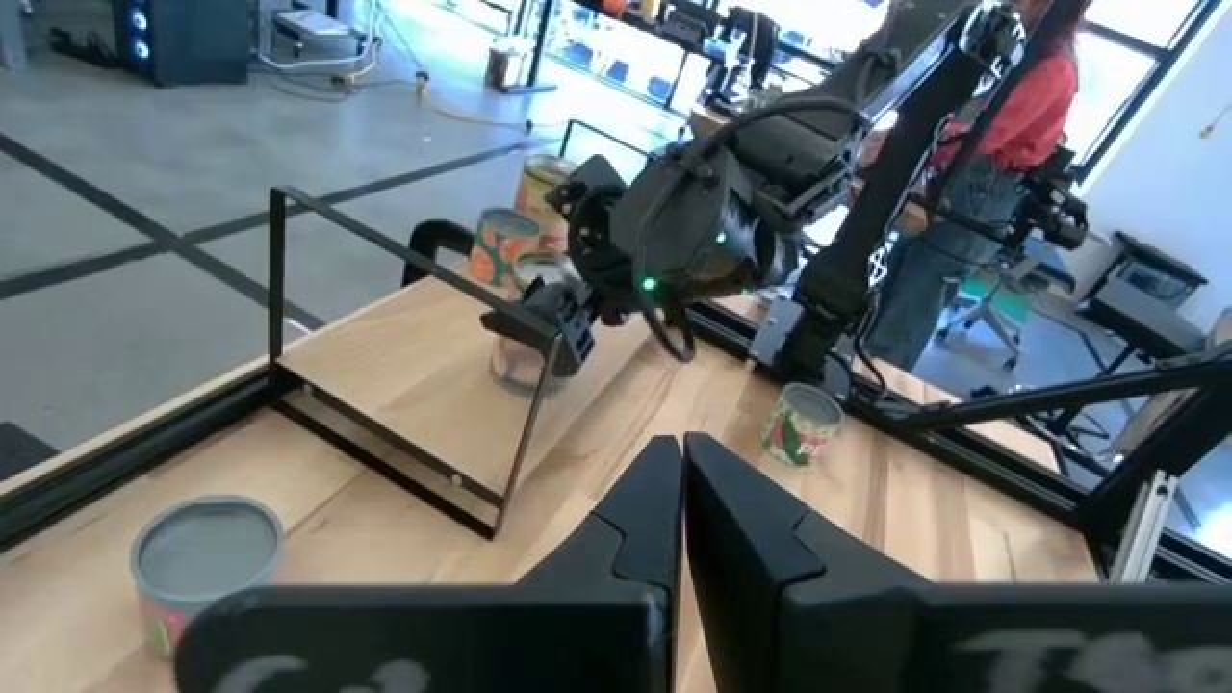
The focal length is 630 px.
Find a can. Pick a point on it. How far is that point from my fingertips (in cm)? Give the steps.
Where the fingertips would meet: at (680, 462), depth: about 11.0 cm
Can: at (507, 233), depth: about 60.2 cm
Ahead = object depth - fingertip depth = 60.2 - 11.0 = 49.2 cm
Right of the fingertips: about -12.1 cm
Down from the fingertips: about -13.4 cm
Total distance = sqrt(ahead^2 + right^2 + down^2) = sqrt(49.2^2 + (-12.1)^2 + (-13.4)^2) = 52.4 cm
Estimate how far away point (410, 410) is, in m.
0.452
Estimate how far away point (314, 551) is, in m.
0.389
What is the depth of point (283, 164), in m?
2.611
